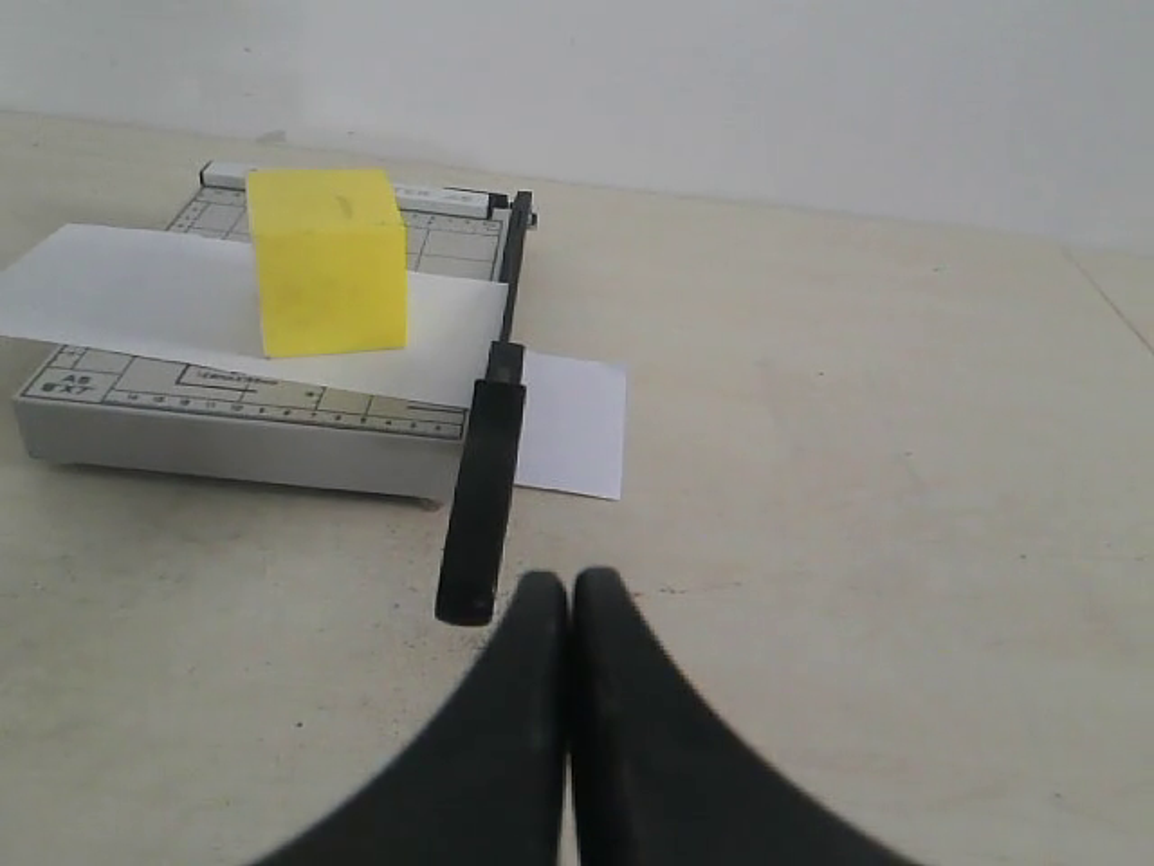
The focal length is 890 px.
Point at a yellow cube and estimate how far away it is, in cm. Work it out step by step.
Pixel: (327, 230)
Edge pixels: (323, 171), (336, 353)
Size in the image = sqrt((336 - 323)^2 + (353 - 171)^2) = 182 px
True size: about 7.7 cm
Depth = focal length * true size / size in the image = 890 * 7.7 / 182 = 37.7 cm
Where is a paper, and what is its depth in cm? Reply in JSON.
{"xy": [170, 296], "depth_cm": 39.7}
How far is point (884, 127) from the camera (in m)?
0.60
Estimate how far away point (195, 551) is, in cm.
33.0
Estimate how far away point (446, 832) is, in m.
0.06
